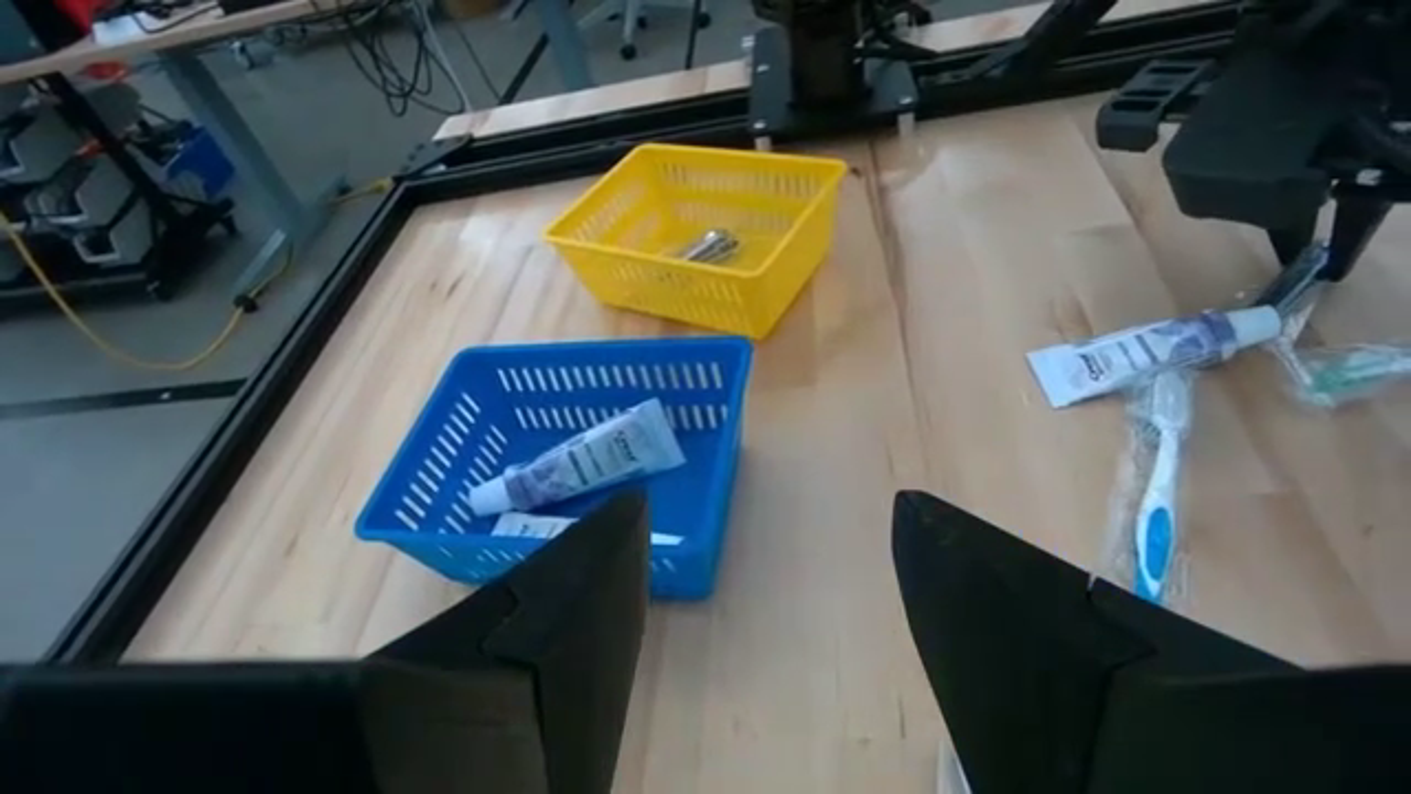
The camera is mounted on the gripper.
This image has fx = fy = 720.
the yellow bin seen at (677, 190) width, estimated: 15.6 centimetres
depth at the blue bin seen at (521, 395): 36.7 centimetres
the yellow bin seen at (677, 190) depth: 47.5 centimetres
